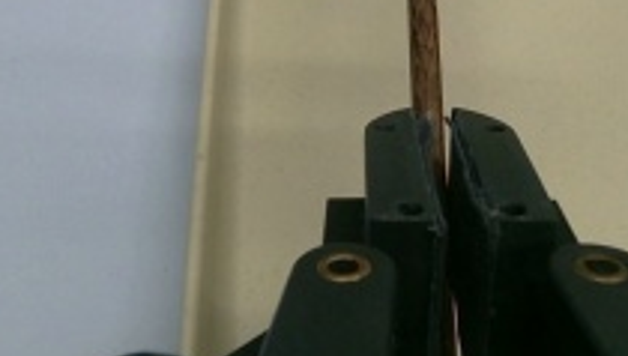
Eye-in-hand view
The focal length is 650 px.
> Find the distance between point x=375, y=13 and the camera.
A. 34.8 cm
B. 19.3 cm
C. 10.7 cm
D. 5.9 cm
B. 19.3 cm
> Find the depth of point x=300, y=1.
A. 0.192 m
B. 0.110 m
A. 0.192 m
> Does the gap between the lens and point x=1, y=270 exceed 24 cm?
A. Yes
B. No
B. No
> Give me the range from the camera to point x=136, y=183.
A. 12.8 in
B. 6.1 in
B. 6.1 in
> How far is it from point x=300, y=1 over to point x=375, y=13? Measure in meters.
0.023 m.
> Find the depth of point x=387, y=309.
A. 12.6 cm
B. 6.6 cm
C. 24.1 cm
B. 6.6 cm
